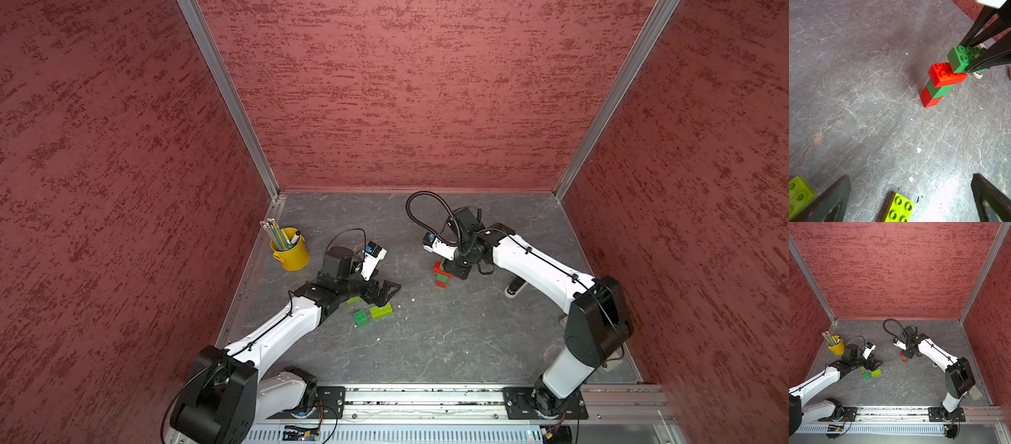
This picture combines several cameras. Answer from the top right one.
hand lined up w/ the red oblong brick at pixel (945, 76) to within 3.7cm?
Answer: No.
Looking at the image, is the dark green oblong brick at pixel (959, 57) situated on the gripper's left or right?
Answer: Right.
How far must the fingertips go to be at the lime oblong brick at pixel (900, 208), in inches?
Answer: 4.4in.
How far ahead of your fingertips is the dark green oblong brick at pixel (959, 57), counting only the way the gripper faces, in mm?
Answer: 131mm.
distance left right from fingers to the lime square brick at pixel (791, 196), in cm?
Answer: 14.0cm to the left.
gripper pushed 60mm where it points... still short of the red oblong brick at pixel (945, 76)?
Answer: Yes.
